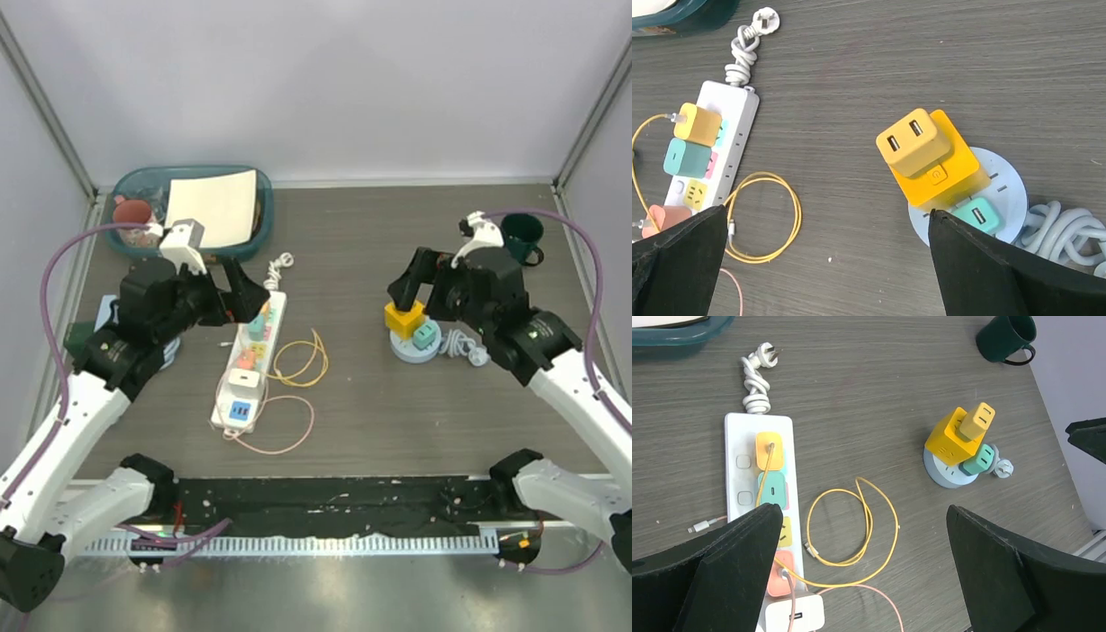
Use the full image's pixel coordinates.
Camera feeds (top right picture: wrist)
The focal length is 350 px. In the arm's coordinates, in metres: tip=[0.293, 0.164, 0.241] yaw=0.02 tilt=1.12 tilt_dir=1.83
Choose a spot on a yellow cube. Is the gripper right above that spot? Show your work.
Yellow cube: pixel (956, 169)
Where the gripper would land: (921, 232)
Gap right in the image ≈ 0.040 m
Gap up in the image ≈ 0.042 m
Image right, in the arm's axes = (cos(yaw), sin(yaw)) = (cos(0.02), sin(0.02)) = (1.000, 0.020)
Image up, in the arm's axes = (-sin(yaw), cos(yaw)) = (-0.020, 1.000)
Move = gap right × image right + gap up × image up = 0.040 × (1.000, 0.020) + 0.042 × (-0.020, 1.000) = (0.039, 0.043) m
Target = tip + move = (0.293, 0.164) + (0.039, 0.043) = (0.332, 0.207) m
Length of the move = √(0.039² + 0.043²) = 0.058 m
Lined up (within 0.02 m)? 0.058 ≥ 0.02, so no
